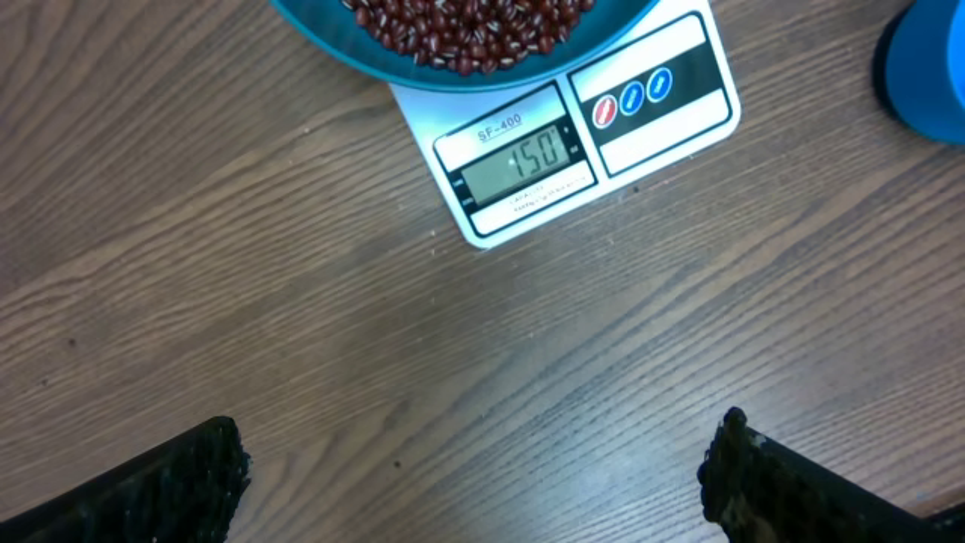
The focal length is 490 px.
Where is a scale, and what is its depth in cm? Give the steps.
Location: (537, 145)
Endpoints: (430, 170), (731, 75)
Apparent size = sqrt((731 - 430)**2 + (170 - 75)**2) = 316 px
Real size ~ 15.5 cm
Distance = focal length * real size / apparent size = 490 * 15.5 / 316 = 24.0 cm
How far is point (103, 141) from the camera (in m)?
0.271
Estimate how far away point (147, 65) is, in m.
0.263
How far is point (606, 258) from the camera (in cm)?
27.4
